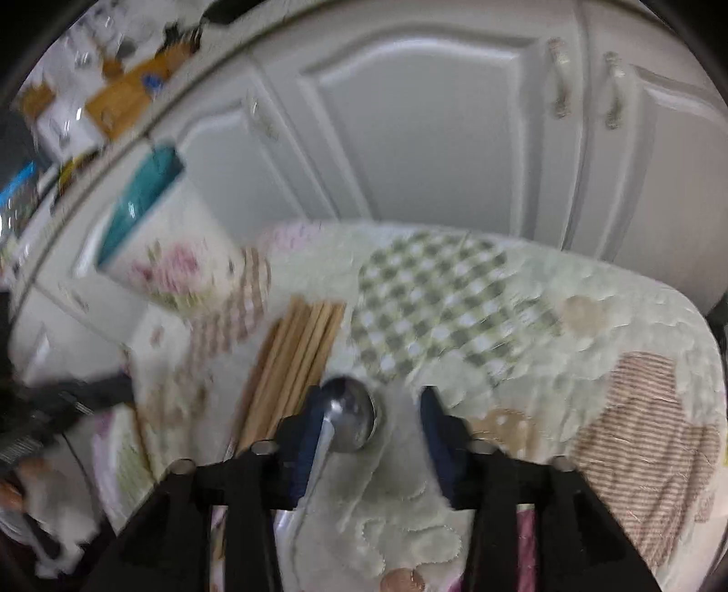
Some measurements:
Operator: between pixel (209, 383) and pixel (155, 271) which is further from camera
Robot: pixel (209, 383)
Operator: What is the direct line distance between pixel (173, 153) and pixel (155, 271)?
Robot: 95 mm
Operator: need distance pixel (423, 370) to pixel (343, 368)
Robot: 46 mm
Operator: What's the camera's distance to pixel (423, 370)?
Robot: 145 mm
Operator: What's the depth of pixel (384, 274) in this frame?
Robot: 185 mm
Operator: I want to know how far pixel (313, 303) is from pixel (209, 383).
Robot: 105 mm
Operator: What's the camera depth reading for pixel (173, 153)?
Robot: 149 mm
